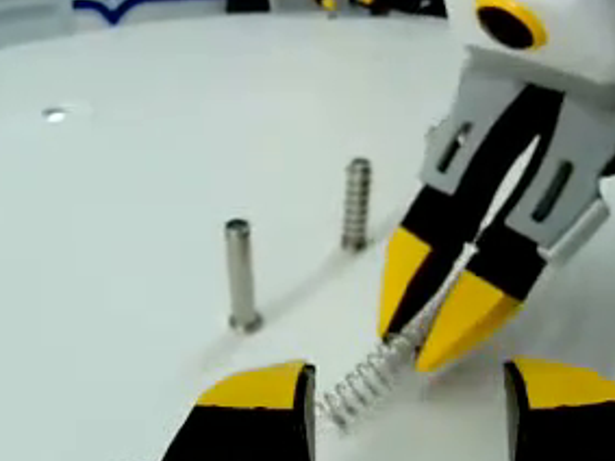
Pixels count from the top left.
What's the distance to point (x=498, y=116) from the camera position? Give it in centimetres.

About 17 cm from the camera.

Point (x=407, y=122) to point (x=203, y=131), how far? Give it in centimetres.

Close to 23 cm.

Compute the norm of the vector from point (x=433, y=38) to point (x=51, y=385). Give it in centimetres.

Just about 125 cm.

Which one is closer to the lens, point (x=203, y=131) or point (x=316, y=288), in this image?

Should be point (x=316, y=288).

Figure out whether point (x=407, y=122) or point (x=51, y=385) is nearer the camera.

Point (x=51, y=385) is in front.

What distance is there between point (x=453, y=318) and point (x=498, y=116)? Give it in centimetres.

My estimate is 9 cm.

